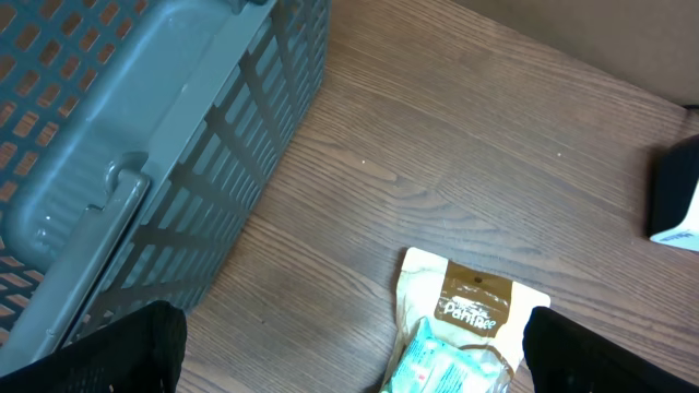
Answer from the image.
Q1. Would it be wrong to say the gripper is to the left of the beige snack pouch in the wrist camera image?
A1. no

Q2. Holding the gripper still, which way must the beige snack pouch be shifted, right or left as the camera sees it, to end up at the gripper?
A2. left

